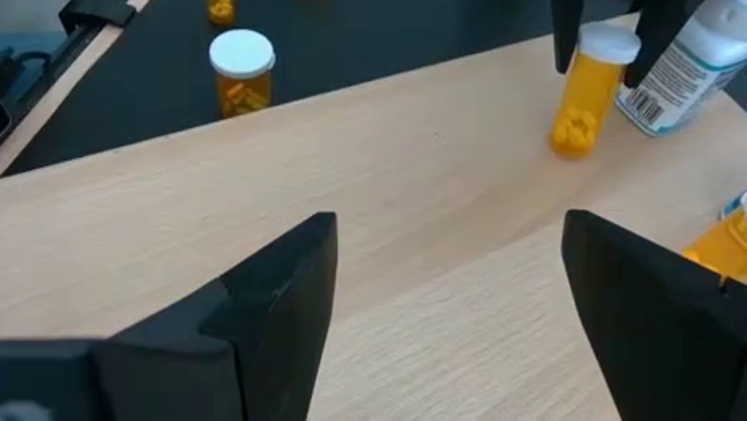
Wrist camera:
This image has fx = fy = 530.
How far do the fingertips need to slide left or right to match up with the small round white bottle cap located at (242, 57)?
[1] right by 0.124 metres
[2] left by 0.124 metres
[2]
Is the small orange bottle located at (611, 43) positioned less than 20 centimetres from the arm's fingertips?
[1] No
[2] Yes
[2]
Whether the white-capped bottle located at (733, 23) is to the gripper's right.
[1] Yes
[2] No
[1]
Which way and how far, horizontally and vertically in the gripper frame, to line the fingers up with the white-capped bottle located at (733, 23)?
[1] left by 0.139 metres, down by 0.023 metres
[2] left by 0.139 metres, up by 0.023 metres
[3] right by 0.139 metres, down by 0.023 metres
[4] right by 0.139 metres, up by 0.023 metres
[4]
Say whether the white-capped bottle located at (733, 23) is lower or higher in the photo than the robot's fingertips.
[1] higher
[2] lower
[1]
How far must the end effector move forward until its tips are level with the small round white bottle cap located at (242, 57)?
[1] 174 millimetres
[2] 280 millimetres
[2]
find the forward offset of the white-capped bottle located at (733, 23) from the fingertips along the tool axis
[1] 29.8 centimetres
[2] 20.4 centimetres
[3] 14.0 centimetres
[3]
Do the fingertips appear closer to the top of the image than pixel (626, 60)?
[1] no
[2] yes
[1]
